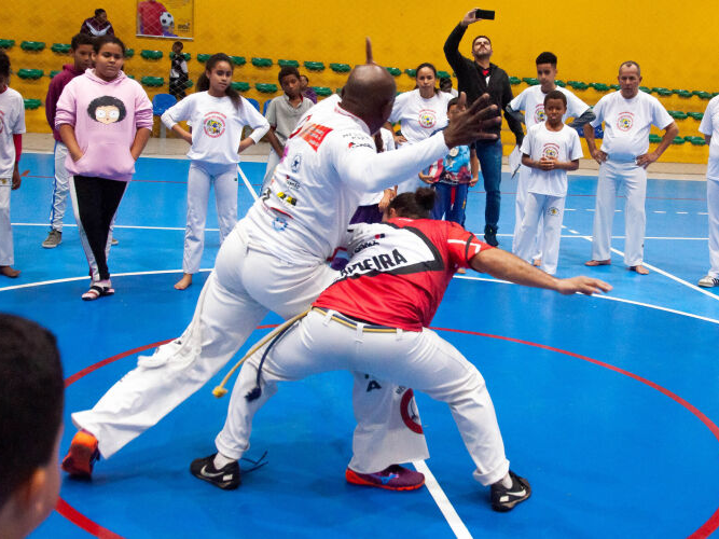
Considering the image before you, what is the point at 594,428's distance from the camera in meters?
4.72

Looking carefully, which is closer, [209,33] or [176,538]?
[176,538]

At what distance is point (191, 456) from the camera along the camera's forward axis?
4242 mm

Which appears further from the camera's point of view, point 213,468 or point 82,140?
point 82,140

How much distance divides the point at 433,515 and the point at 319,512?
0.56m

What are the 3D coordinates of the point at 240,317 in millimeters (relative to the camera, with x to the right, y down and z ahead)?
(-618, 250, 4036)

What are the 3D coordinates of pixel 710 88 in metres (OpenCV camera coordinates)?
(10.44, -5.36, 22.47)

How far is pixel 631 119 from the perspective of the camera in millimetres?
9195

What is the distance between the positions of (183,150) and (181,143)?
1.47m

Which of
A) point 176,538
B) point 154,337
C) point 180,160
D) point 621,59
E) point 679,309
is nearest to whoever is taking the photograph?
point 176,538

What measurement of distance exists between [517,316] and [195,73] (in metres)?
14.3

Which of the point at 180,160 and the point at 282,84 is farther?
the point at 180,160

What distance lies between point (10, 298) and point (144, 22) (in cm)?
1370

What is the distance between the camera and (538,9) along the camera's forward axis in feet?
68.7

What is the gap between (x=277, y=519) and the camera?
12.0 ft

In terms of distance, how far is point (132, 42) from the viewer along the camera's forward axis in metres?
18.8

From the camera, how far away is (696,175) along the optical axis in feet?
66.7

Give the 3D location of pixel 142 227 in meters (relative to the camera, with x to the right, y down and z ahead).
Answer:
(-2.84, -0.54, 10.18)

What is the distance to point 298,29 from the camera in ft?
64.5

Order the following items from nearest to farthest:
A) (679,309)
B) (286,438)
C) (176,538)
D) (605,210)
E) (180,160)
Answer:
(176,538) < (286,438) < (679,309) < (605,210) < (180,160)

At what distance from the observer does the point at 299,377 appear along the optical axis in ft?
12.6

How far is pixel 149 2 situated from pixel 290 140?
54.8 feet

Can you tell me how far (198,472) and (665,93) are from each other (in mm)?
21256
